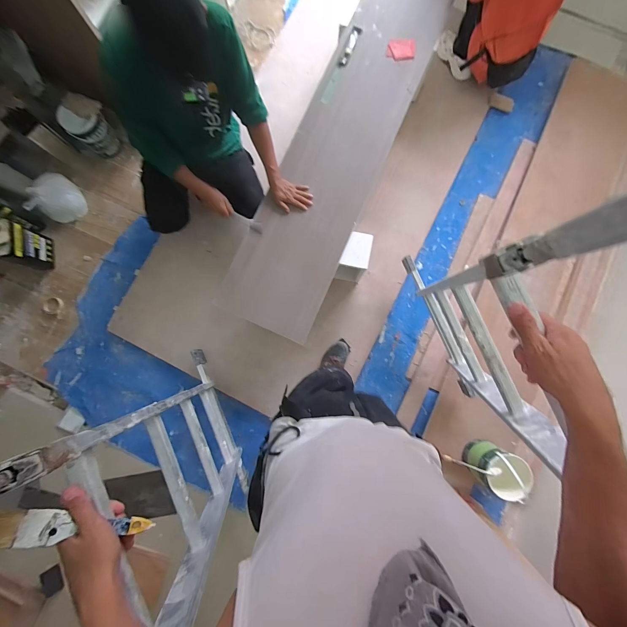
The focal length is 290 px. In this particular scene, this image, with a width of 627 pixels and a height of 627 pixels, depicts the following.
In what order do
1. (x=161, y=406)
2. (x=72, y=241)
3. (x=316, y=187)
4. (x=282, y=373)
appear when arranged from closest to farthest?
(x=161, y=406) < (x=316, y=187) < (x=282, y=373) < (x=72, y=241)

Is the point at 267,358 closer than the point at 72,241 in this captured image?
Yes

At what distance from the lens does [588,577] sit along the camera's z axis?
0.895ft

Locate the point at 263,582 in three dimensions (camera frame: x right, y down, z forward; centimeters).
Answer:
(-3.7, 20.1, 21.8)

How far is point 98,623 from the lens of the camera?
29.9cm

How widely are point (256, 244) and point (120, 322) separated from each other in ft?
2.682

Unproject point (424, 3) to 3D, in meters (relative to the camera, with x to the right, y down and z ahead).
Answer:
(0.479, -1.337, 1.261)

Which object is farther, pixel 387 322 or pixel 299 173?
pixel 387 322

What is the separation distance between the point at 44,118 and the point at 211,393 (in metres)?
1.827

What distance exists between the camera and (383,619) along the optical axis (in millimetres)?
160

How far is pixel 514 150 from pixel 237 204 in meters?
1.494

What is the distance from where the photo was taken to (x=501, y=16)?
1225mm

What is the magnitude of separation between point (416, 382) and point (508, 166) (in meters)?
1.249

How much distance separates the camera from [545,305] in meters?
1.468

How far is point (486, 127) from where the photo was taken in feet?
5.115

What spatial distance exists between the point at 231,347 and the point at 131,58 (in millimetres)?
1069

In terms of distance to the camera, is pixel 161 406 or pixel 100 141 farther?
pixel 100 141

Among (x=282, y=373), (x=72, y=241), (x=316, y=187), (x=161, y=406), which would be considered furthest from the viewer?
(x=72, y=241)

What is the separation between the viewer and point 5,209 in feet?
4.349

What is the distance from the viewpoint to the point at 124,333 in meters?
1.429

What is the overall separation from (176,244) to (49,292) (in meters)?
0.814

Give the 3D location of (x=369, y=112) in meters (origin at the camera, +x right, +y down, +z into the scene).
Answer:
(0.233, -0.837, 1.220)

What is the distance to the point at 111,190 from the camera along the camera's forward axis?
1.608 meters
